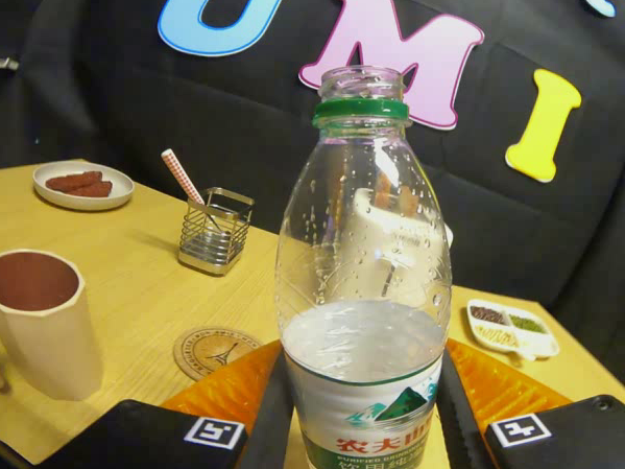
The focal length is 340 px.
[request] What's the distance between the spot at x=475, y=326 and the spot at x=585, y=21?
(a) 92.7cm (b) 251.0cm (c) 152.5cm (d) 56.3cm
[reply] (a)
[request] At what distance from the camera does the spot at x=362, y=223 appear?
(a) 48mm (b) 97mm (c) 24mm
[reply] (b)
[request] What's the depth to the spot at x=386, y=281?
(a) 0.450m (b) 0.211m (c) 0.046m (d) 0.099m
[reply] (d)
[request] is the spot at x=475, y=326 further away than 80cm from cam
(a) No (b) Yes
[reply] (a)
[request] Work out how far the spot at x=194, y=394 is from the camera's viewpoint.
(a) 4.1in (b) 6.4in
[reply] (a)
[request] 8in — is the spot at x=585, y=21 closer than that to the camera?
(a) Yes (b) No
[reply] (b)
